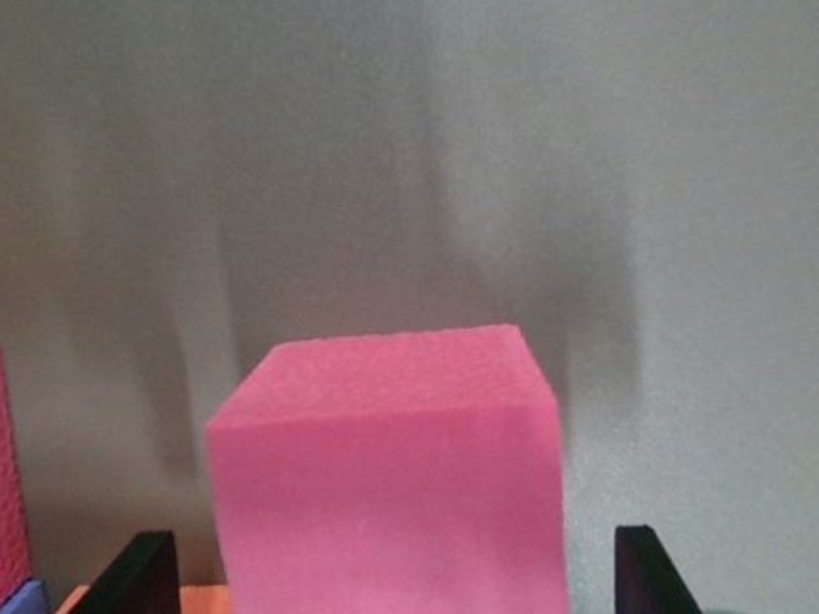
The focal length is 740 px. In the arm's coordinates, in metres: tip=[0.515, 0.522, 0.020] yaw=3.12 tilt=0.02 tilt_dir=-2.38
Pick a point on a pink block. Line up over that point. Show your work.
Pink block: pixel (389, 465)
Going straight down, the gripper lands at: (397, 536)
Error right in the image ≈ 0.001 m
Error up in the image ≈ 0.034 m
Image right, in the arm's axes = (cos(yaw), sin(yaw)) = (cos(3.12), sin(3.12)) = (-1.000, 0.022)
Image up, in the arm's axes = (-sin(yaw), cos(yaw)) = (-0.022, -1.000)
Move = error right × image right + error up × image up = 0.001 × (-1.000, 0.022) + 0.034 × (-0.022, -1.000) = (-0.002, -0.034) m
Target = tip + move = (0.515, 0.522) + (-0.002, -0.034) = (0.513, 0.488) m
Distance to move = √((-0.002)² + (-0.034)²) = 0.034 m
Lined up already (within 0.02 m)? 0.034 ≥ 0.02, so no
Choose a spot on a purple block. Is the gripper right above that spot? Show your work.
Purple block: pixel (27, 607)
Going straight down, the gripper lands at: (397, 536)
Error right in the image ≈ -0.093 m
Error up in the image ≈ -0.024 m
Image right, in the arm's axes = (cos(yaw), sin(yaw)) = (cos(3.12), sin(3.12)) = (-1.000, 0.022)
Image up, in the arm's axes = (-sin(yaw), cos(yaw)) = (-0.022, -1.000)
Move = error right × image right + error up × image up = -0.093 × (-1.000, 0.022) + (-0.024) × (-0.022, -1.000) = (0.094, 0.022) m
Target = tip + move = (0.515, 0.522) + (0.094, 0.022) = (0.609, 0.544) m
Distance to move = √(0.094² + 0.022²) = 0.097 m
Lined up (within 0.02 m)? 0.097 ≥ 0.02, so no
